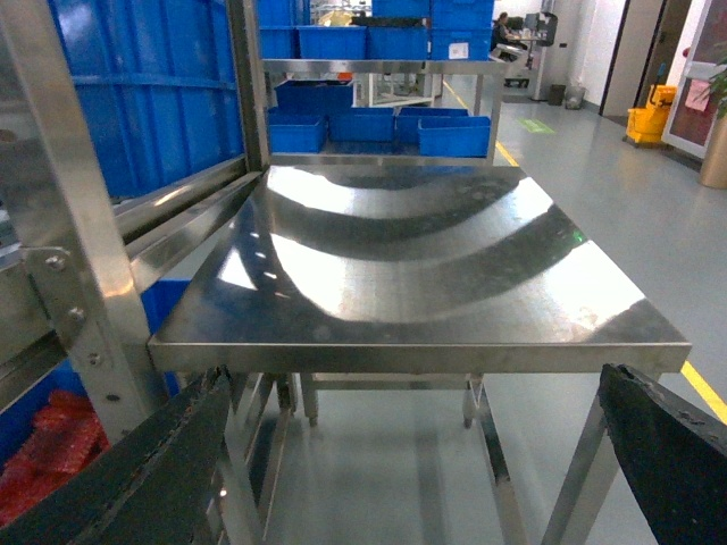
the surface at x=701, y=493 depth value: 7 cm.
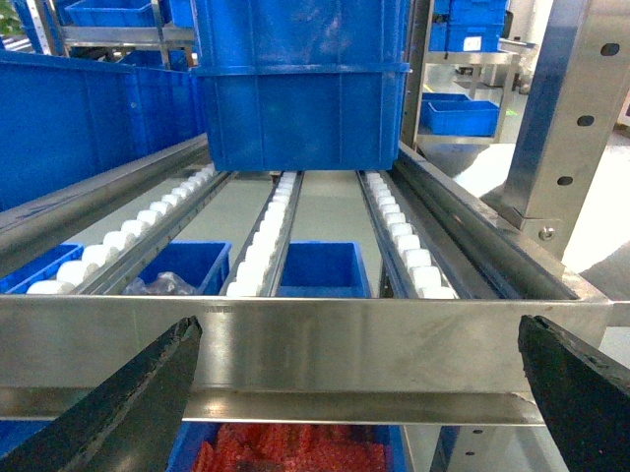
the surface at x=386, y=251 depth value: 42 cm.
